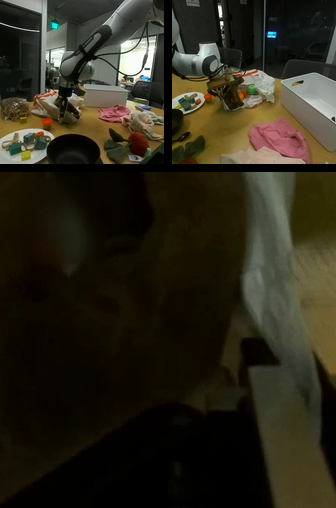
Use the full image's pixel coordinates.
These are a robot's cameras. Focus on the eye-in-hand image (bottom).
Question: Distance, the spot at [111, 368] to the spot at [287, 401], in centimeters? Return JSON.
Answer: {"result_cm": 4}

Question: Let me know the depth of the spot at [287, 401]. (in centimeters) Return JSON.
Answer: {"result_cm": 12}

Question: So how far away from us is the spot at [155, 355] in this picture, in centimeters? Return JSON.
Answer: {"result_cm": 14}

